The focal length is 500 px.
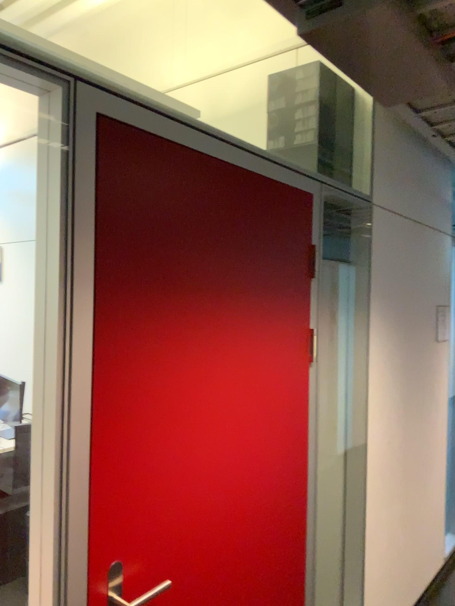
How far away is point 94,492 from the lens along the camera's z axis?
3.52 feet

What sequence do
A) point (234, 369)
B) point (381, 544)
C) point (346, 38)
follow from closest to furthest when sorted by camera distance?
1. point (346, 38)
2. point (234, 369)
3. point (381, 544)

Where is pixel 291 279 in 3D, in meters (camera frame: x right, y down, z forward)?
(0.22, -0.06, 1.70)

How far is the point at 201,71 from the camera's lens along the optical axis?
288 cm

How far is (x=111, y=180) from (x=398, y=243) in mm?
1871

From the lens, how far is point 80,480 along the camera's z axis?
1.04 meters

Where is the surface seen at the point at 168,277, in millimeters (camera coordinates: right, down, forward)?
(-143, -48, 1235)

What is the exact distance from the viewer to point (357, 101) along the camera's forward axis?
2.26 metres

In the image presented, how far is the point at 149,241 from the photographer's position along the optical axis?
1.18m

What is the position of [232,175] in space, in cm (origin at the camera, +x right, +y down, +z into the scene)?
(2, -35, 144)

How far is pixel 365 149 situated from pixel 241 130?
0.79 m

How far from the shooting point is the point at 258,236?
1547mm

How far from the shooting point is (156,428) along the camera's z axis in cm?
121

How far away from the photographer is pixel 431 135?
1821 mm

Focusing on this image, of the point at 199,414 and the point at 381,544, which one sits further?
the point at 381,544

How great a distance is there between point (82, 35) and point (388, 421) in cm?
305

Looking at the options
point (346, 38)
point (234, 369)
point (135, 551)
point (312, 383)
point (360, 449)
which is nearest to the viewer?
point (346, 38)

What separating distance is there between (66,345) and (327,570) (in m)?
1.72

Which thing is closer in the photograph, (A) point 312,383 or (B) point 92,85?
(B) point 92,85

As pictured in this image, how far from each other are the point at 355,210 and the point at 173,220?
1.25 m

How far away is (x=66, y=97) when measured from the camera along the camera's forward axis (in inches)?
40.1

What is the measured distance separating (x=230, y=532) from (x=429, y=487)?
2027mm

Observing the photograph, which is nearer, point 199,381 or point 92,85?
point 92,85
